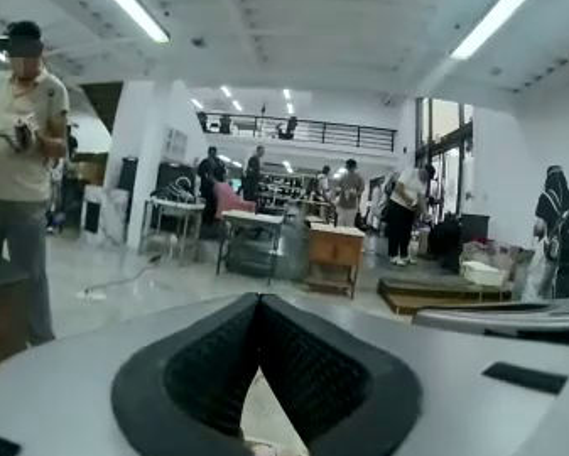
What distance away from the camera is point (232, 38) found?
2486 millimetres

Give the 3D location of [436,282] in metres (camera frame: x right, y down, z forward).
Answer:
(1.923, 0.756, 3.109)

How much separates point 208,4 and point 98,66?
2.763 m

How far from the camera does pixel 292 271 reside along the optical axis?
134.52 inches

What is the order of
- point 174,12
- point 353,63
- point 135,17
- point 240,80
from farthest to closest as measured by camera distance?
point 240,80
point 353,63
point 174,12
point 135,17

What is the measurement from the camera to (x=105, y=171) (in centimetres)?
351.5

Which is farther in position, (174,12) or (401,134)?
(401,134)

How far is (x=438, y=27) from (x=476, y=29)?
58.2 cm

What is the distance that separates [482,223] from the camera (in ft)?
11.239

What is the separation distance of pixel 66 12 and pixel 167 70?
1.713 m

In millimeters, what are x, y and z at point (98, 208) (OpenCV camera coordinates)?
(-2464, -161, 2915)

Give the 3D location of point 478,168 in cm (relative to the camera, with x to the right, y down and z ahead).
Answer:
(340.4, -88.0, 384.9)

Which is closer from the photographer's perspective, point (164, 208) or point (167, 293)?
point (167, 293)

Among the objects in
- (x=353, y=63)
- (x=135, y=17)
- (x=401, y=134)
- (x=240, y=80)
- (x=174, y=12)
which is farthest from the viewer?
(x=401, y=134)

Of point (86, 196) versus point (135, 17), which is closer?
point (135, 17)

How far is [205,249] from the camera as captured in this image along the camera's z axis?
3.486 m

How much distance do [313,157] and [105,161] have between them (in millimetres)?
4463

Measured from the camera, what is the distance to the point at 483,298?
111.42 inches

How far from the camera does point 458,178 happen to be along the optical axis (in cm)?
500.5

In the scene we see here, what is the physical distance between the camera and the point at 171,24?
2.201 meters

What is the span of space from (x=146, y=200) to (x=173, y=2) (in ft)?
8.095

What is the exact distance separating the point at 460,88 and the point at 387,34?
1.551m

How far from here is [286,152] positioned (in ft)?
19.237
